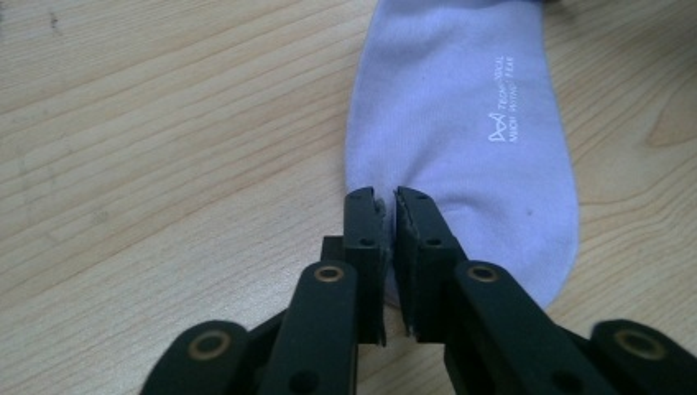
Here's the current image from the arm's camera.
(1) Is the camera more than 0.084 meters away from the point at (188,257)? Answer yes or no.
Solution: yes
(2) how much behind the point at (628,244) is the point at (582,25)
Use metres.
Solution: 0.040
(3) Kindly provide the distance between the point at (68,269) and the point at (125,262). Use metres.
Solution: 0.018
